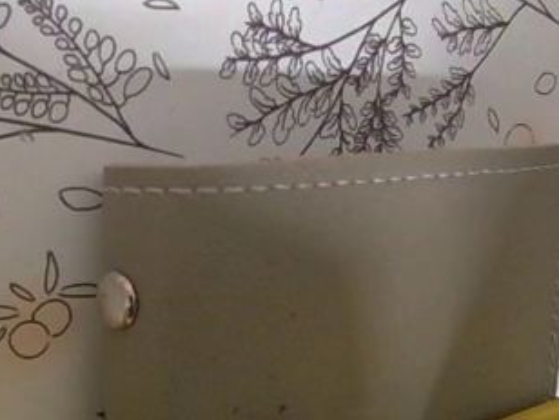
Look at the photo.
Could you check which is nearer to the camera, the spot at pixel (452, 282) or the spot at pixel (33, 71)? I'd say the spot at pixel (33, 71).
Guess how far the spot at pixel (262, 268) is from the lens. I'd say 8.4 cm.
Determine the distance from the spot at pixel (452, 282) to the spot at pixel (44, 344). Straight line: 5.7 cm.
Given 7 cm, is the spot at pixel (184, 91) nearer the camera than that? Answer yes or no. No.
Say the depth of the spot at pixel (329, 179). 8.8 cm or so.
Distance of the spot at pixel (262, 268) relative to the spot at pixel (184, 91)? Just about 2.8 cm.
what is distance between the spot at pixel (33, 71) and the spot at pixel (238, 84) roughly 2.9 cm
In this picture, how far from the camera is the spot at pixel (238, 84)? Depth: 10.0 cm.
